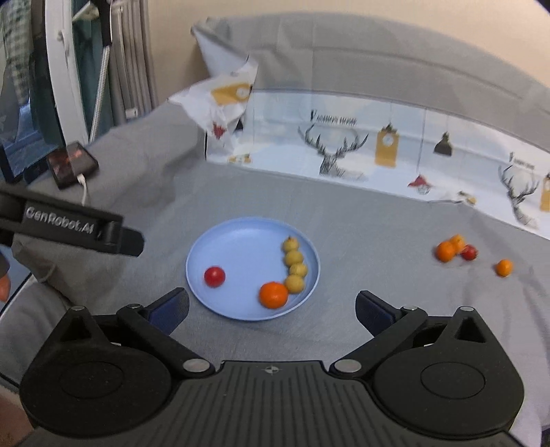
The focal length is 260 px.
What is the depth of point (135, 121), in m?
0.452
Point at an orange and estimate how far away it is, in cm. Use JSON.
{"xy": [274, 294], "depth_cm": 32.2}
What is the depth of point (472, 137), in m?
0.506
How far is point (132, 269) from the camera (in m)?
0.371
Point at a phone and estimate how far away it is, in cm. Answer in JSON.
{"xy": [69, 162], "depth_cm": 31.5}
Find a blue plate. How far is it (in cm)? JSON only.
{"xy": [245, 246], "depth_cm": 41.5}
